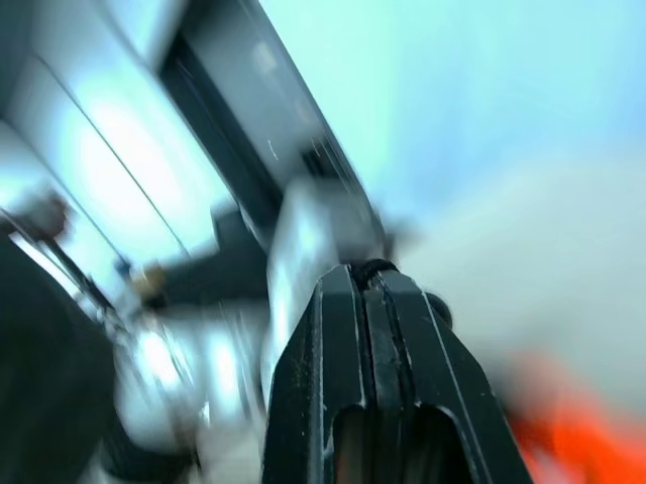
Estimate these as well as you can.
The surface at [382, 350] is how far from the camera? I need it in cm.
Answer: 6
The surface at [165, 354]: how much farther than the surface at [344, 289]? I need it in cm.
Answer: 18
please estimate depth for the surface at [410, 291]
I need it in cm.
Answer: 8
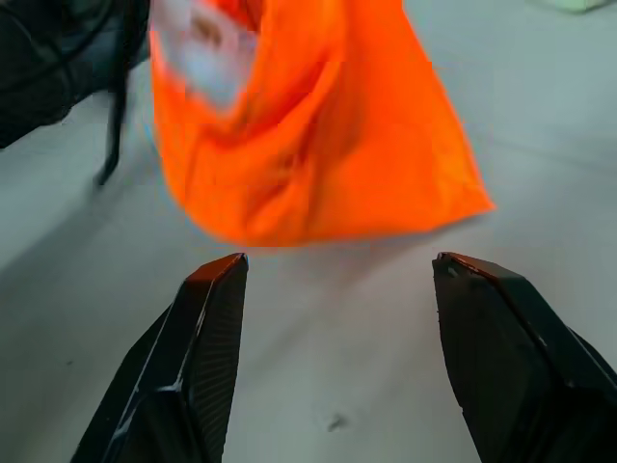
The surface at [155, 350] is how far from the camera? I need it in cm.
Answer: 6
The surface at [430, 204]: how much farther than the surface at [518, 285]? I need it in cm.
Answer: 13
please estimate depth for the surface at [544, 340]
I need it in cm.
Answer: 6
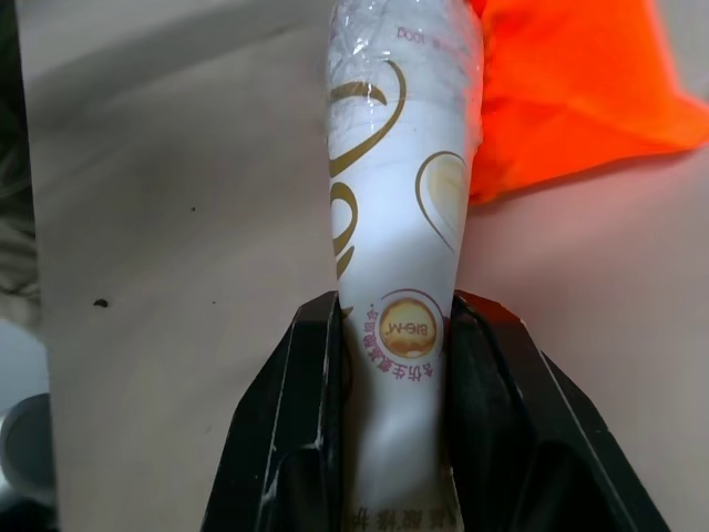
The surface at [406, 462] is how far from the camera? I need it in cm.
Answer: 7
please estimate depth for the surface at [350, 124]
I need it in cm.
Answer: 9
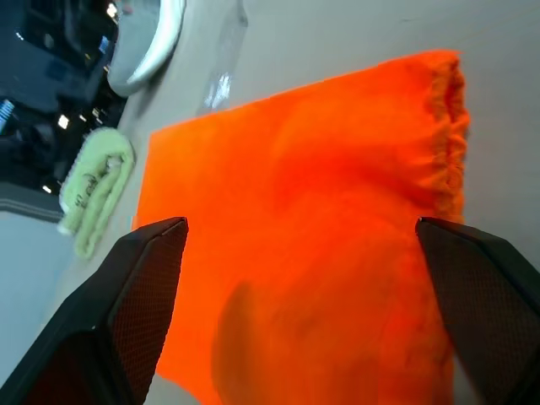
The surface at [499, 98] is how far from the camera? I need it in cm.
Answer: 9
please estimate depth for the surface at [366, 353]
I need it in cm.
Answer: 9
